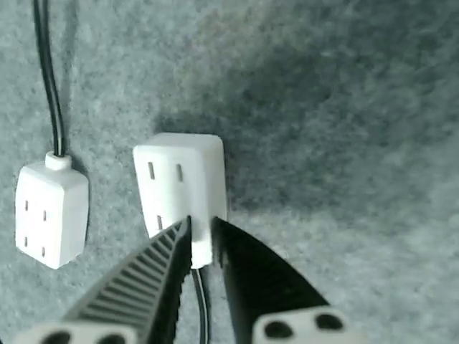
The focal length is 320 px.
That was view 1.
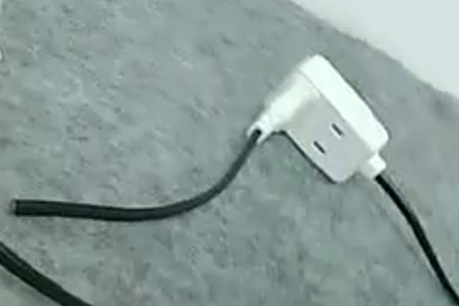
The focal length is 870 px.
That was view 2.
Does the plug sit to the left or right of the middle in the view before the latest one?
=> left
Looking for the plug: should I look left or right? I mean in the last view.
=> right
